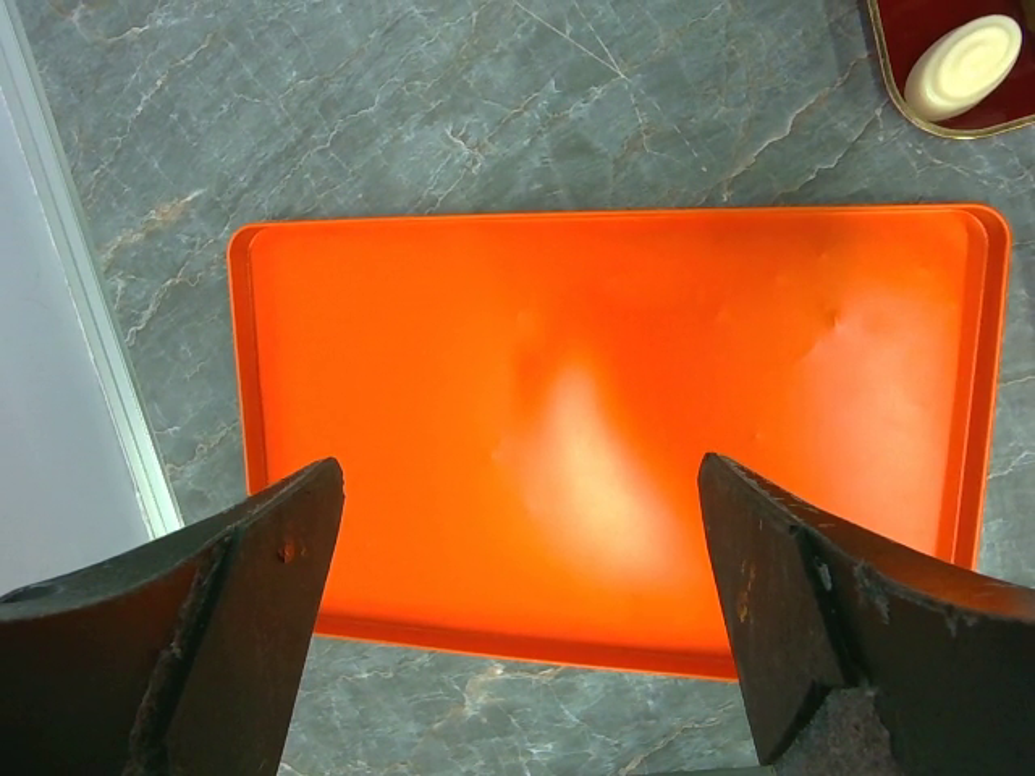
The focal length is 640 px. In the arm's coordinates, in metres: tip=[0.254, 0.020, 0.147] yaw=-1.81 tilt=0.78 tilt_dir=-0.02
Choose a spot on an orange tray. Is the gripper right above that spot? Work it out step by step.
Orange tray: pixel (519, 383)
Going straight down, the gripper lands at: (591, 393)
Offset right in the image ~ -0.032 m
Offset up in the image ~ 0.005 m
Image right, in the arm's axes = (cos(yaw), sin(yaw)) = (cos(-1.81), sin(-1.81)) = (-0.237, -0.972)
Image up, in the arm's axes = (-sin(yaw), cos(yaw)) = (0.972, -0.237)
Move = offset right * image right + offset up * image up = -0.032 * (-0.237, -0.972) + 0.005 * (0.972, -0.237) = (0.012, 0.030) m
Goal = tip + move = (0.254, 0.020) + (0.012, 0.030) = (0.266, 0.050) m
Distance to move = sqrt(0.012**2 + 0.030**2) = 0.032 m
Lined up (within 0.02 m)? 0.032 >= 0.02, so no
